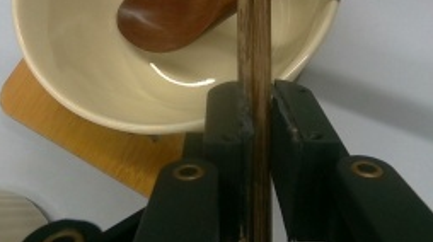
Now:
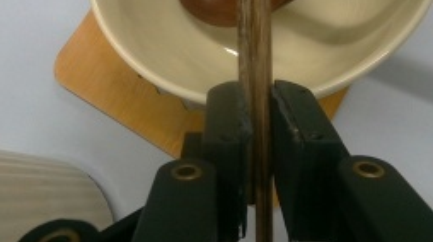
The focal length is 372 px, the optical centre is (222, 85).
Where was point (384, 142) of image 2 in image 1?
hidden
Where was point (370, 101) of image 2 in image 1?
hidden
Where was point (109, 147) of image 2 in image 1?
[56, 174]
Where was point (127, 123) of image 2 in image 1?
[72, 150]
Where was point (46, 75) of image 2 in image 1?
out of view
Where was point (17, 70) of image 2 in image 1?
out of view
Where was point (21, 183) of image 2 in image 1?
out of view
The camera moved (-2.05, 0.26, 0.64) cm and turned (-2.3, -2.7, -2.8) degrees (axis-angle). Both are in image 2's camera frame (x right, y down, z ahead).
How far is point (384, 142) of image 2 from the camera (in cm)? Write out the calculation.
Same point in image 1: hidden, so can't triangulate
Estimated depth ≈ 16.5 cm
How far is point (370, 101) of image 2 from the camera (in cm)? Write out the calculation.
Same point in image 1: hidden, so can't triangulate
Estimated depth ≈ 17.0 cm
